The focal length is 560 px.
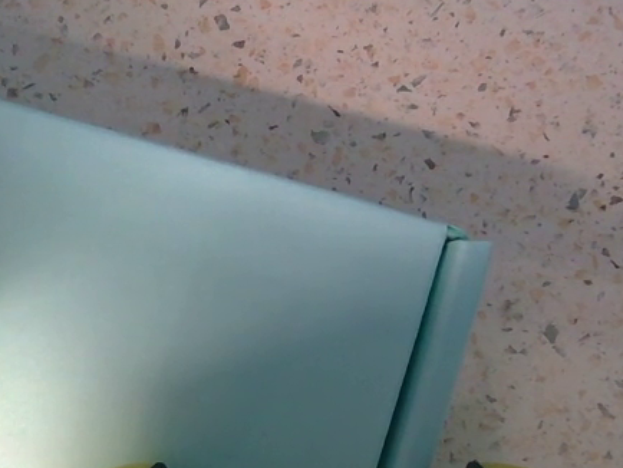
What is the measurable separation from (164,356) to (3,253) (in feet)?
0.12

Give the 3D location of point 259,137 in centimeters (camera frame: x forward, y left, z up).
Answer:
(14.3, 1.3, 2.4)

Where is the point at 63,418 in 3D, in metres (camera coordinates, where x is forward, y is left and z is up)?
(0.093, 0.043, -0.032)

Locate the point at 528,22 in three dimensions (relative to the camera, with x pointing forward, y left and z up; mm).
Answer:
(142, -53, 52)

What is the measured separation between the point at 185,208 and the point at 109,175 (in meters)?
0.02

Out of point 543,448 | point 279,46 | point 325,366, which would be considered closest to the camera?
point 325,366

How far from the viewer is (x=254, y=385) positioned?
9.1 cm

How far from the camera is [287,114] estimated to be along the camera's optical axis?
0.470 ft

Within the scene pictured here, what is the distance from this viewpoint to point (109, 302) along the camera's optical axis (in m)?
0.10

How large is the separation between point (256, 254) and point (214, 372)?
21 millimetres

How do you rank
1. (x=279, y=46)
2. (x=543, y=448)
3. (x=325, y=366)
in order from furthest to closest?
(x=279, y=46), (x=543, y=448), (x=325, y=366)

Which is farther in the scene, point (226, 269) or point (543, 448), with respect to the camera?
point (543, 448)

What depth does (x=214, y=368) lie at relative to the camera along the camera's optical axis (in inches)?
3.64

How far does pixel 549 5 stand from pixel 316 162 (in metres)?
0.07

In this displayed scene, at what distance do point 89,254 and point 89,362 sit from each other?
0.061ft

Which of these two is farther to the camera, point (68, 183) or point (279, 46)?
point (279, 46)

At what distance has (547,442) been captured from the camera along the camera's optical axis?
12.4 centimetres

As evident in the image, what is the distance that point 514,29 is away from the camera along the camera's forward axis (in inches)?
5.58

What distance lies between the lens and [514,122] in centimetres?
13.8

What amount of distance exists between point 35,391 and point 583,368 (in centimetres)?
11.5

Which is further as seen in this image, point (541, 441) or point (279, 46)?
point (279, 46)

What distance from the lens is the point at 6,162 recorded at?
0.10 metres

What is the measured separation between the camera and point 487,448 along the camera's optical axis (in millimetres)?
125
